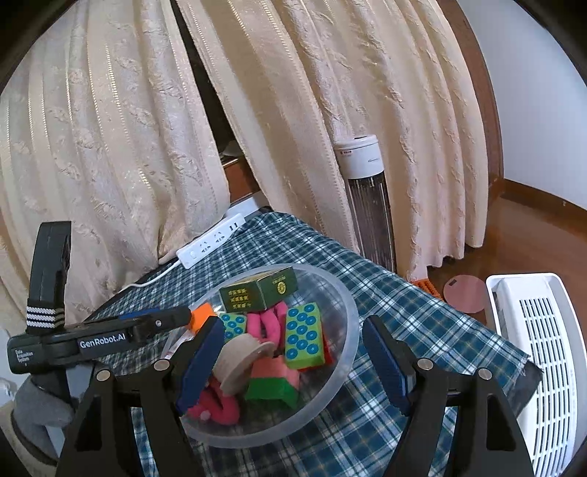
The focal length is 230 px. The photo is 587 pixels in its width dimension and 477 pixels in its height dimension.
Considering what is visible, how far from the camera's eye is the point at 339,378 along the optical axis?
14.2cm

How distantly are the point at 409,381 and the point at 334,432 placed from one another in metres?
0.115

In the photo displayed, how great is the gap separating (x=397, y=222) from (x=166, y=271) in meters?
0.812

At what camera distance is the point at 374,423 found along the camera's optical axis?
128mm

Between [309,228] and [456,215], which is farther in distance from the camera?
[456,215]

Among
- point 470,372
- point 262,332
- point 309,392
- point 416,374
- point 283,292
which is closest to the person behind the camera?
point 416,374

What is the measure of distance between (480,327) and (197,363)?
222 millimetres

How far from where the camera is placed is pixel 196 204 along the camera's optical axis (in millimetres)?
439

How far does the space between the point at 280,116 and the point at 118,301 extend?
2.167 feet

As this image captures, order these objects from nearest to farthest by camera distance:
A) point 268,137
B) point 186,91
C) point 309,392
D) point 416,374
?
1. point 416,374
2. point 309,392
3. point 186,91
4. point 268,137

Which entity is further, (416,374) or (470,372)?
(470,372)

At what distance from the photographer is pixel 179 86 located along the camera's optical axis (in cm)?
33.0

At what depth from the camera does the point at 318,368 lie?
0.189 meters

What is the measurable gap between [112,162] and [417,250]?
3.555ft

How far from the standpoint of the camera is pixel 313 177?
0.527 m

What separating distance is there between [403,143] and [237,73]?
0.553 metres

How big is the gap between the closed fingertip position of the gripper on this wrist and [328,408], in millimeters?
92

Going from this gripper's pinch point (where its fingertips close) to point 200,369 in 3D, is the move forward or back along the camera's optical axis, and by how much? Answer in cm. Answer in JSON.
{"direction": "back", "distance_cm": 5.1}

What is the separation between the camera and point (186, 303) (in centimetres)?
36.1

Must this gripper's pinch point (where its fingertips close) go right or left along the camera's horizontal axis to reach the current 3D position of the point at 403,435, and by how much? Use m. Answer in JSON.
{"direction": "right", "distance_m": 0.029}

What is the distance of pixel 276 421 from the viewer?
0.157 m

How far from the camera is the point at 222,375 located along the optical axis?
0.153 metres

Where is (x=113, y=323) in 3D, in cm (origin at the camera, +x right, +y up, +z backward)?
(-12.0, -4.4, -11.0)

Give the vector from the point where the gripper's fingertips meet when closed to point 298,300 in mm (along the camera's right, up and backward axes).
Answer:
(3, -16, -149)

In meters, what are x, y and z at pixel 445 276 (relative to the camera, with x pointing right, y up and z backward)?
(0.859, -0.107, -1.079)

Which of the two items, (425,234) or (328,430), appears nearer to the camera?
(328,430)

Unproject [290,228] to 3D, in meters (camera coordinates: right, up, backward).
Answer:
(-0.009, 0.061, -0.461)
